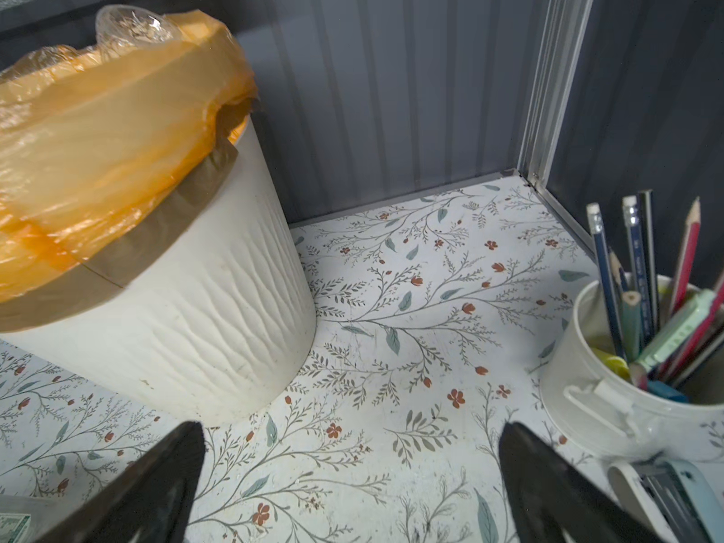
Q1. Depth of point x=45, y=162 from the viewer? (in cm) A rough figure will do. Format: JSON
A1. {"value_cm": 13}

Q2. Point x=443, y=481 is less than 65 centimeters from camera, true? Format: JSON
A2. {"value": true}

Q3. Out of point x=388, y=273 and point x=245, y=426, which is closer in? Format: JSON
A3. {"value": "point x=245, y=426"}

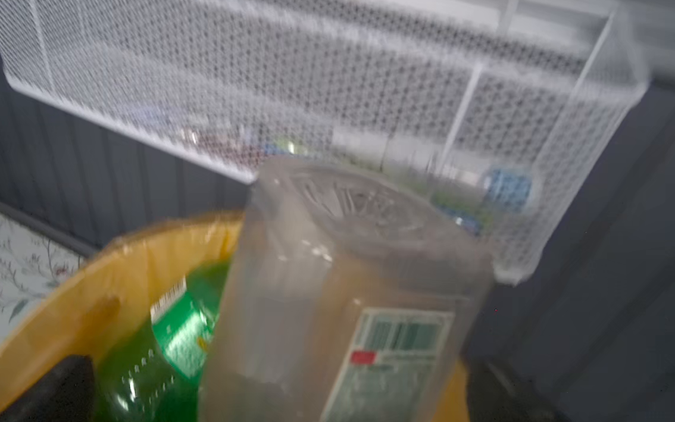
Q4. Depth of point x=661, y=121 from the viewer? (in cm) A rough figure will do. Format: JSON
A4. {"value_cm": 29}

Q5. Point x=173, y=265 is less than 60 centimeters from camera, true? Format: JSON
A5. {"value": true}

Q6. Out of point x=627, y=215 and point x=37, y=81, which is closer in? Format: JSON
A6. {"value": "point x=37, y=81"}

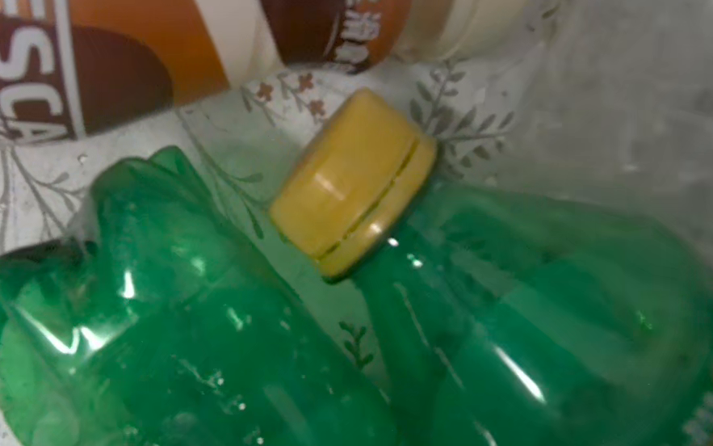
Q7. Depth of point x=500, y=119 from the viewer? (in cm) A rough figure will do. Format: JSON
A7. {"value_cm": 15}

Q8. Point x=155, y=94 is less than 20 centimeters from camera, true? Format: JSON
A8. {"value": true}

Q9. Out of point x=39, y=53 and point x=681, y=85, which is closer in? Format: JSON
A9. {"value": "point x=39, y=53"}

